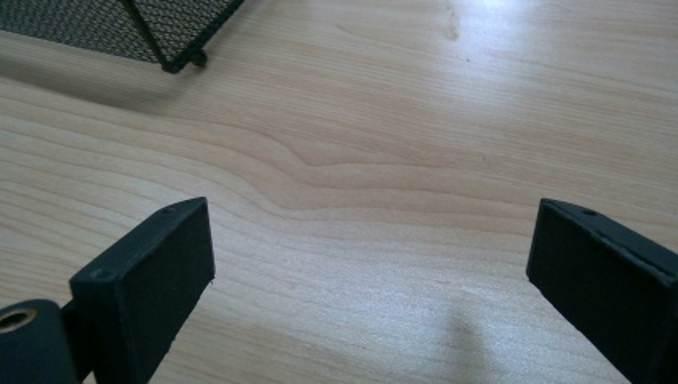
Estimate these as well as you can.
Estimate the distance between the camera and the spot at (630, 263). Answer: about 6 centimetres
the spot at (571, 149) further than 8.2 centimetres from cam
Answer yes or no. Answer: yes
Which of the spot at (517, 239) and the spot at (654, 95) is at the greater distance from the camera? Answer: the spot at (654, 95)
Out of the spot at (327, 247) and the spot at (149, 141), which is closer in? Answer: the spot at (327, 247)
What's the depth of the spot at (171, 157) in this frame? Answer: about 17 centimetres
